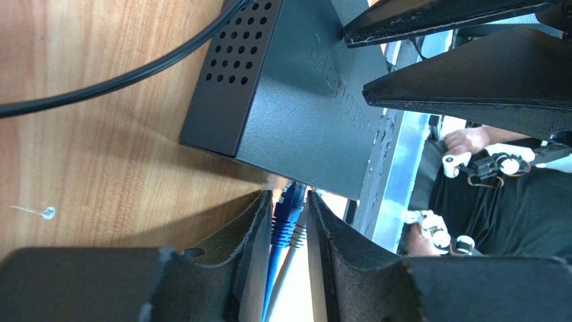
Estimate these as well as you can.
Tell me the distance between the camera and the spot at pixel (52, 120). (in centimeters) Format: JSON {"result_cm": 6.5}
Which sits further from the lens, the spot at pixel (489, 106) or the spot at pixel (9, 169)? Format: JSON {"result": "spot at pixel (489, 106)"}
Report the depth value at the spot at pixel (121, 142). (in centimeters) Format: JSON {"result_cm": 8.0}
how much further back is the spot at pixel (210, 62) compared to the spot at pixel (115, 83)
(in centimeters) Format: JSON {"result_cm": 2.4}
